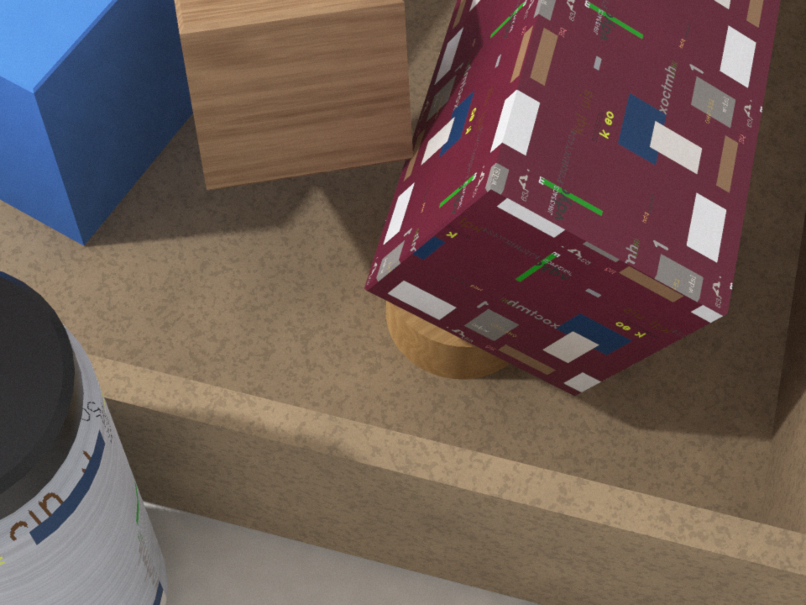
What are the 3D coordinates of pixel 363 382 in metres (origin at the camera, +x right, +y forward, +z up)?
(-0.012, 0.461, -0.026)

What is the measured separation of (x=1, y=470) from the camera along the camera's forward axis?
0.288 meters

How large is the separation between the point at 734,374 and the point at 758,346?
14 millimetres

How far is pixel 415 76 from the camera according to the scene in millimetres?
520

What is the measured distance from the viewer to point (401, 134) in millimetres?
426

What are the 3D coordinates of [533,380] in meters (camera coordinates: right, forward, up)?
(0.042, 0.463, -0.025)

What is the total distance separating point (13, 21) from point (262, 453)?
14.8 centimetres

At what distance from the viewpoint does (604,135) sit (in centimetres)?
38.1

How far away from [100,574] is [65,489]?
50 mm

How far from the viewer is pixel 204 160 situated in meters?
0.419

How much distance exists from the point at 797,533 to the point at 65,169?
240mm

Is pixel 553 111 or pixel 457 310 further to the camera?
pixel 457 310

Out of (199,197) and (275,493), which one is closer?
(275,493)

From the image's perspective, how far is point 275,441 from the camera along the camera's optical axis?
14.70 inches

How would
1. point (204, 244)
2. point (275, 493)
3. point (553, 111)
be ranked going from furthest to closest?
point (204, 244), point (275, 493), point (553, 111)

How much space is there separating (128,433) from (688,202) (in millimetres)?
164

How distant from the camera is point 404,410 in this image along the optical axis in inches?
17.99

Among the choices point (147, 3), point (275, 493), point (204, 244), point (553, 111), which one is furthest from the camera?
point (204, 244)

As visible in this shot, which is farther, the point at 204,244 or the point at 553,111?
the point at 204,244

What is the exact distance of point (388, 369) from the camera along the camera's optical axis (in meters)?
0.464

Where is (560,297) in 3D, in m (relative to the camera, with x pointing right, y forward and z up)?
(0.043, 0.391, 0.001)

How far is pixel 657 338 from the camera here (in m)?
0.396

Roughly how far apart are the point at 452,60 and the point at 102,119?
0.111 m
